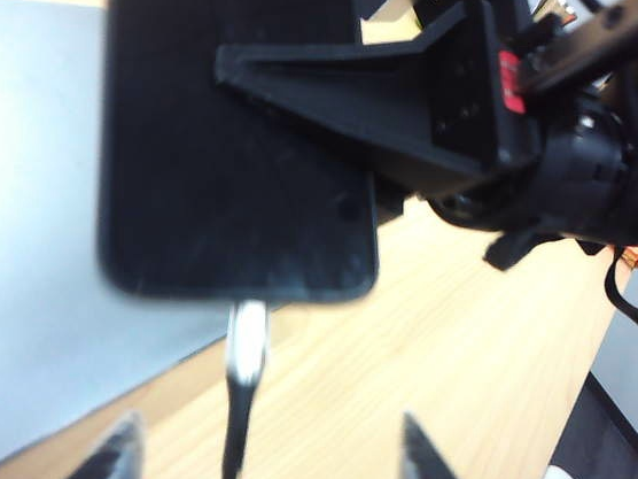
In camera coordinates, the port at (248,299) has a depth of 13.4 centimeters.
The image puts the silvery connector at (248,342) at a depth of 13.5 centimeters.
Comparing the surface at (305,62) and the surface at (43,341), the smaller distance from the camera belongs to the surface at (305,62).
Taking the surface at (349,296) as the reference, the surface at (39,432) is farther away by 4.3 centimeters.
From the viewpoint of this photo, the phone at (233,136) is 14.2 centimeters away.
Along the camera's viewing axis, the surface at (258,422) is 26.8 centimeters out.
